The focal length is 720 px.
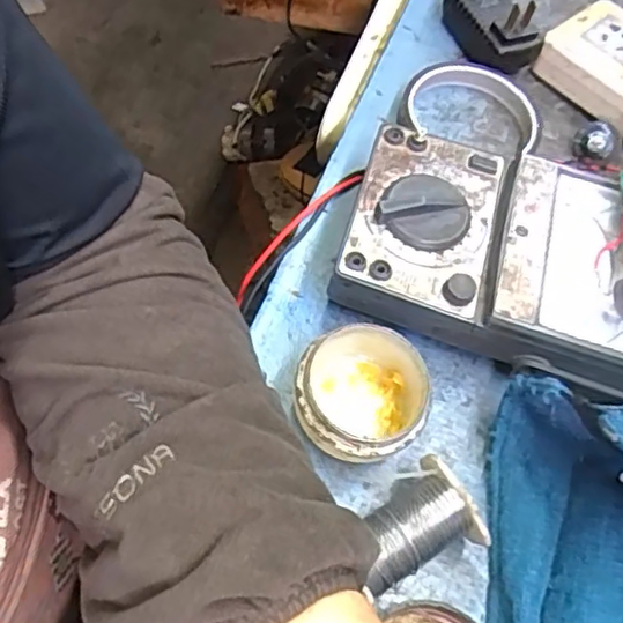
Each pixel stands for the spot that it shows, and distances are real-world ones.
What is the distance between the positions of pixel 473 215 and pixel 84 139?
0.205 metres

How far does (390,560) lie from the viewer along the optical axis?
1.029ft

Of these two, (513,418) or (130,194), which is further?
(513,418)

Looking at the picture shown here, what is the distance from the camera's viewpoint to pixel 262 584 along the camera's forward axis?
23.9cm

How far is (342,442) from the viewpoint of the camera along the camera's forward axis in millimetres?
328

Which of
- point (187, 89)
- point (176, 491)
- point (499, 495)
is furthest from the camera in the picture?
point (187, 89)

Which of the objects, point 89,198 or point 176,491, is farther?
point 89,198

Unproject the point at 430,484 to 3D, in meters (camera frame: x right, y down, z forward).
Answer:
(0.053, 0.078, 0.332)

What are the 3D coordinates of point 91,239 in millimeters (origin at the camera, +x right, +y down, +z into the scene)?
(-96, -31, 308)

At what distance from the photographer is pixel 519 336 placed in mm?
354

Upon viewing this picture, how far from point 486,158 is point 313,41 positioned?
4.177 ft

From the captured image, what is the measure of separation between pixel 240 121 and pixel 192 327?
3.858 ft

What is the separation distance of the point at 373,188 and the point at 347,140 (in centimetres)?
8.3

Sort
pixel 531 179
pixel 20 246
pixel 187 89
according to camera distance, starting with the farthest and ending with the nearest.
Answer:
pixel 187 89
pixel 531 179
pixel 20 246

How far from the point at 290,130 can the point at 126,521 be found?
129.6cm

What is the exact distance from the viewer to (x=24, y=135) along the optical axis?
26.3 centimetres

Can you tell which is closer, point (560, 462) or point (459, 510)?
point (459, 510)

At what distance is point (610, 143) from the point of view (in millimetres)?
461

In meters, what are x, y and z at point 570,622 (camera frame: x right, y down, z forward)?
(0.106, 0.127, 0.310)

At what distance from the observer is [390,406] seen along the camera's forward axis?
1.197ft

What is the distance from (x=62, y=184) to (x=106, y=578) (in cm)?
15.2

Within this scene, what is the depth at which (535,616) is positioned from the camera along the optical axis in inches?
12.52

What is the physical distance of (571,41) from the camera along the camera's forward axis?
0.484 metres
